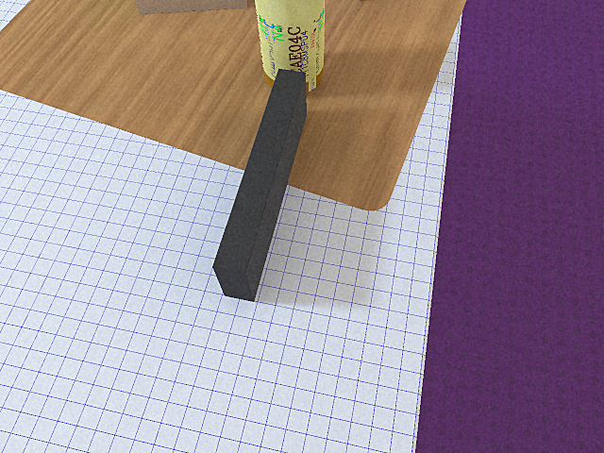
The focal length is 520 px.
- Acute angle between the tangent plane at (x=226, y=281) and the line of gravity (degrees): 0 deg
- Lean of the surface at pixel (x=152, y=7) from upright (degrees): 0 deg
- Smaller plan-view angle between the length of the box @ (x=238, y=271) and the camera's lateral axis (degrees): 77 deg
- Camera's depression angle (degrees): 61 deg
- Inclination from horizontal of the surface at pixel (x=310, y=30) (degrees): 90 deg
